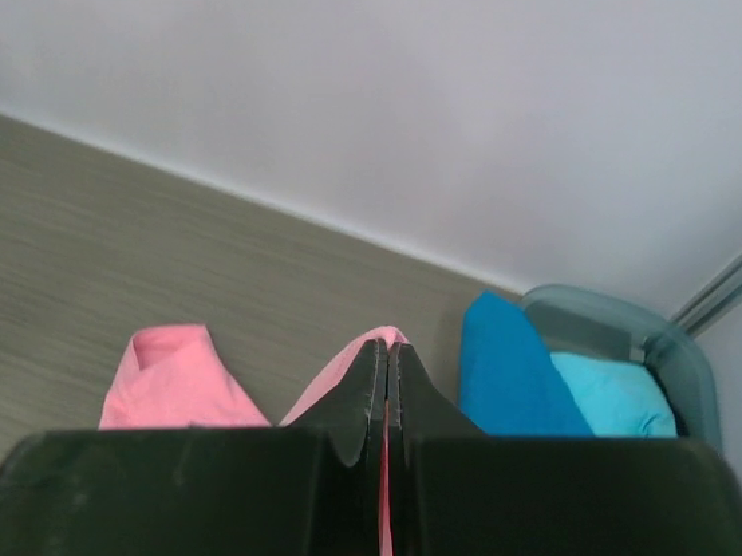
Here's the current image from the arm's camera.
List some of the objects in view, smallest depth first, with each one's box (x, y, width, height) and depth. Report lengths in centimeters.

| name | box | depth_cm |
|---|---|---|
| blue cloth | [459, 292, 133, 145] | 51.5 |
| blue cloth | [552, 352, 124, 86] | 59.4 |
| gray plastic basket | [521, 285, 201, 165] | 69.7 |

